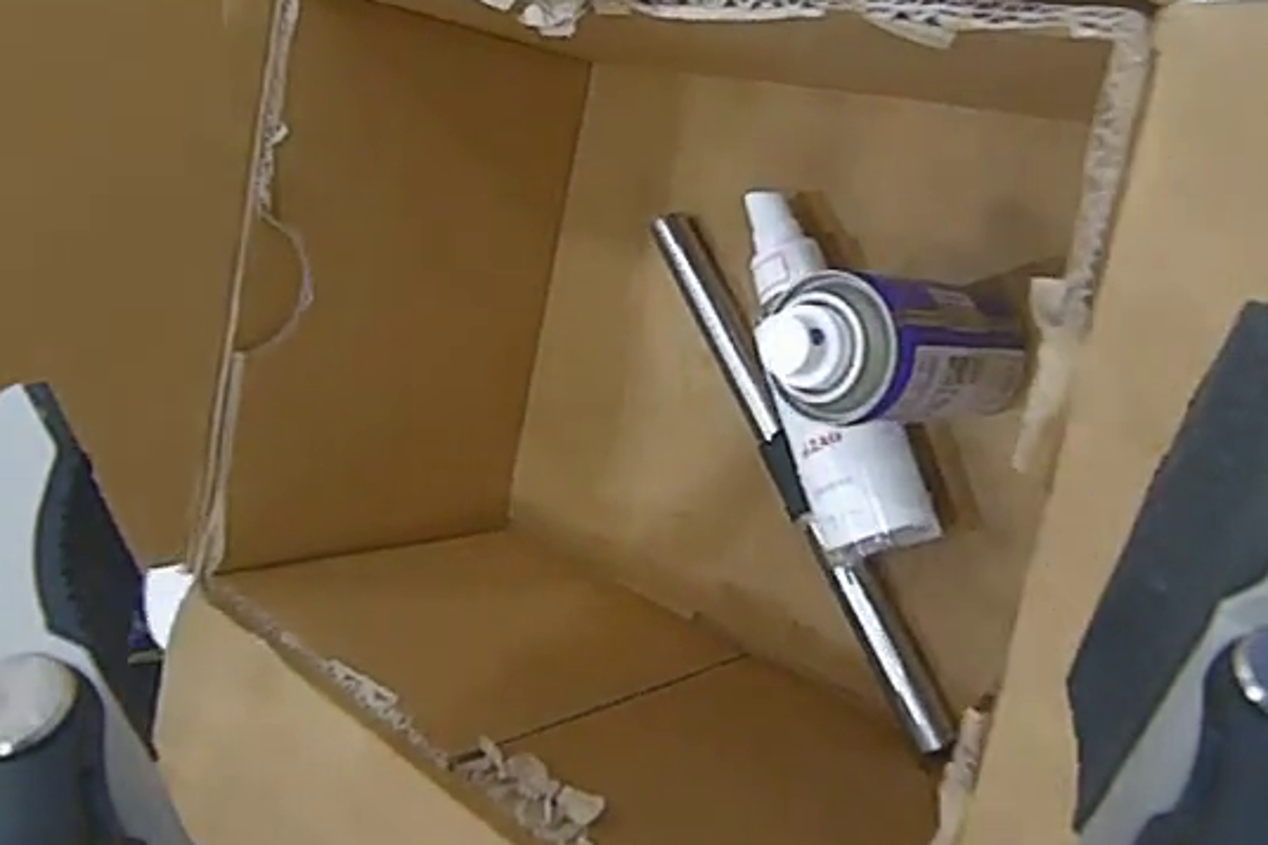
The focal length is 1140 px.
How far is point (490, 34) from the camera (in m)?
0.47
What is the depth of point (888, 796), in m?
0.36
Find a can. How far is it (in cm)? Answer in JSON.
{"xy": [857, 344], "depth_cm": 30.9}
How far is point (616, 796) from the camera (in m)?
0.34
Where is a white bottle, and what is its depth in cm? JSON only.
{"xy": [867, 481], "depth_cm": 37.4}
